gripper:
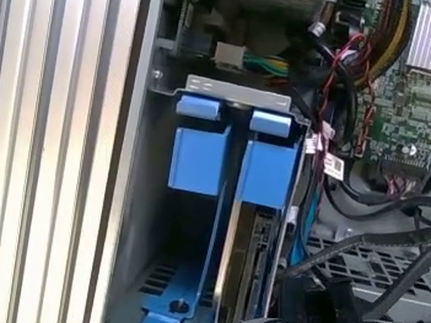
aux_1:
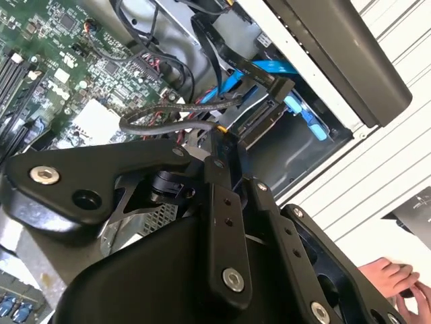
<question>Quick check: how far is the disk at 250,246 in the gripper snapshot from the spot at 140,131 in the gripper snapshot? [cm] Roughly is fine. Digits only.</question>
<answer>7</answer>
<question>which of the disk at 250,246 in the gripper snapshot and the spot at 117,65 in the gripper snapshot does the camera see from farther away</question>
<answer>spot at 117,65 in the gripper snapshot</answer>
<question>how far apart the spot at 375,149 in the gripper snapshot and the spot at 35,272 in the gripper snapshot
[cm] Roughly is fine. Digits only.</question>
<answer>27</answer>
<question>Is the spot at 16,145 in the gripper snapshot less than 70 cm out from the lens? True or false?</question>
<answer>true</answer>
